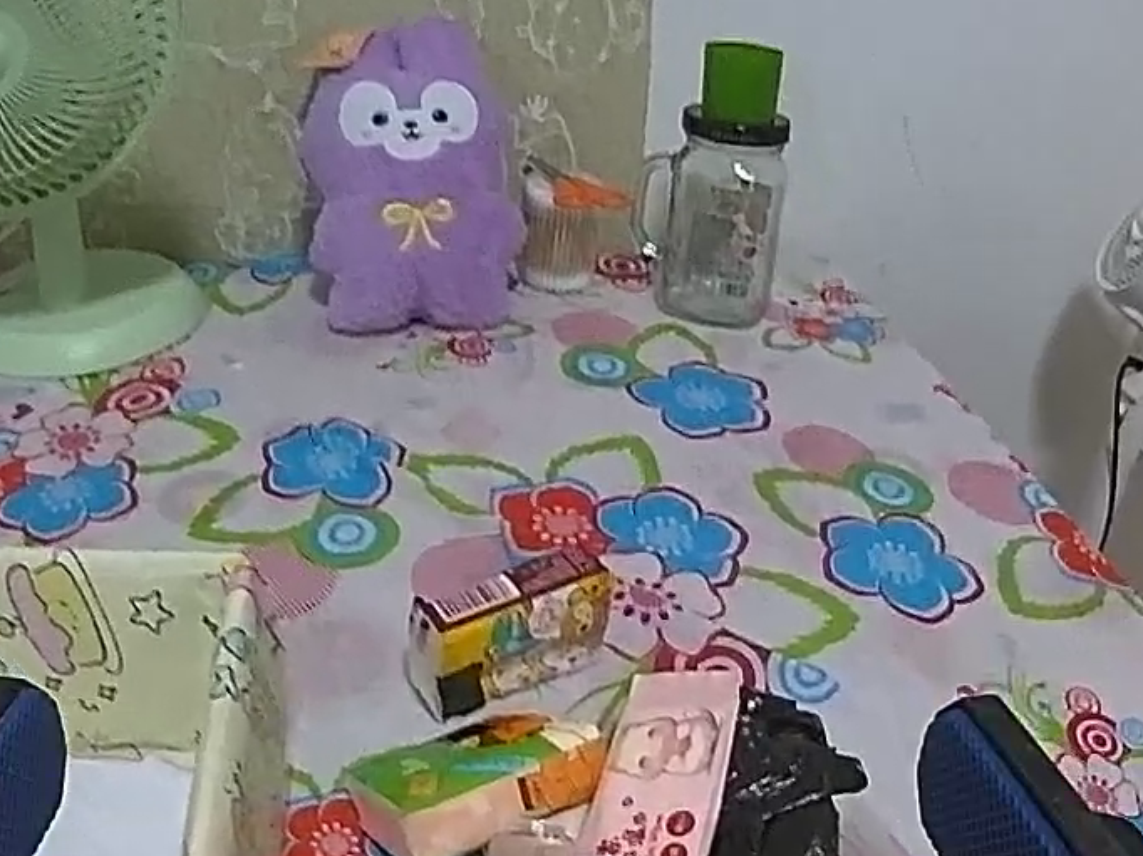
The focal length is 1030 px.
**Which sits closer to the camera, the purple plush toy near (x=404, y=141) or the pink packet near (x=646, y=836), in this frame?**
the pink packet

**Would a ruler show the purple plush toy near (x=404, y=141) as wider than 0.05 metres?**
yes

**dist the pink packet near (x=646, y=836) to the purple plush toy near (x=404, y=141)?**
about 48.1 centimetres

